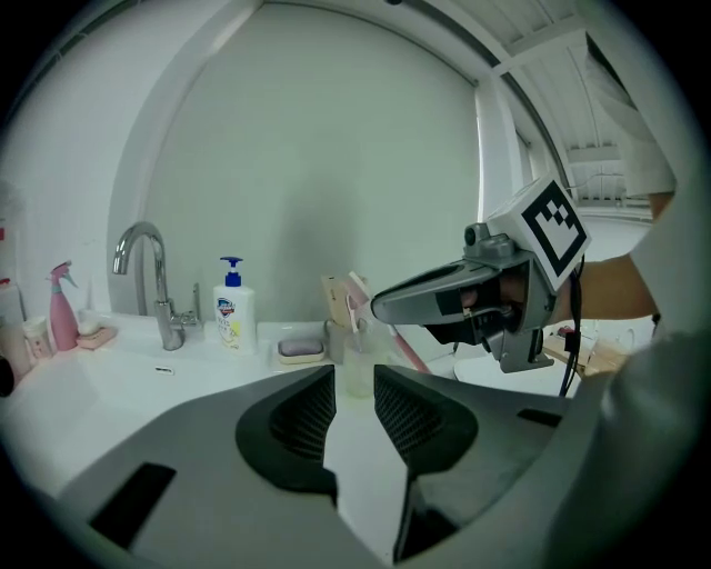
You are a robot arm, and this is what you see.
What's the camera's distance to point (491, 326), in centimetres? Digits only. 12.9
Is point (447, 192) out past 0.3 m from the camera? Yes
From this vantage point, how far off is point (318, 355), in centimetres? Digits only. 35.0
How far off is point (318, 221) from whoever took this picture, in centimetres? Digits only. 51.0
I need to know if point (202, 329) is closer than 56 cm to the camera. Yes
